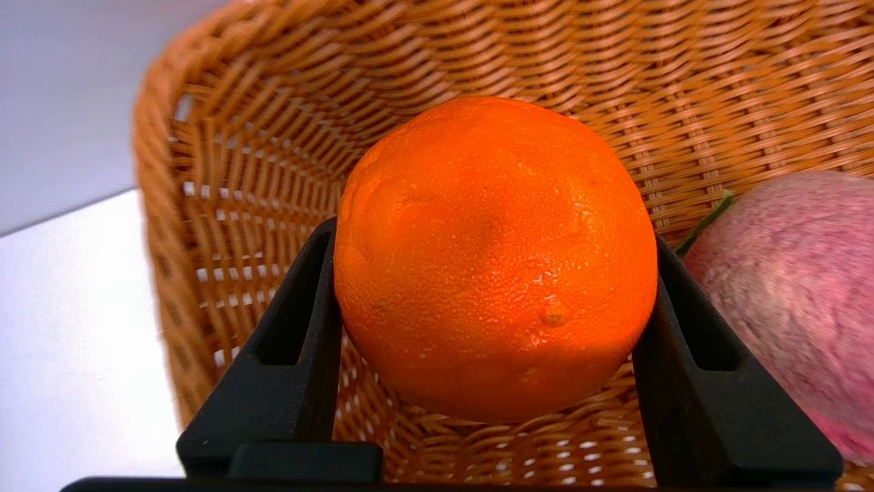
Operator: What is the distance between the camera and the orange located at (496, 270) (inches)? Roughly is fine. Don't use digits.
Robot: Three inches.
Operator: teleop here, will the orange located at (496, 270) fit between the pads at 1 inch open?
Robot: No.
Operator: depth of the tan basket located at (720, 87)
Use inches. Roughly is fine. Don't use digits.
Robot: Seven inches.
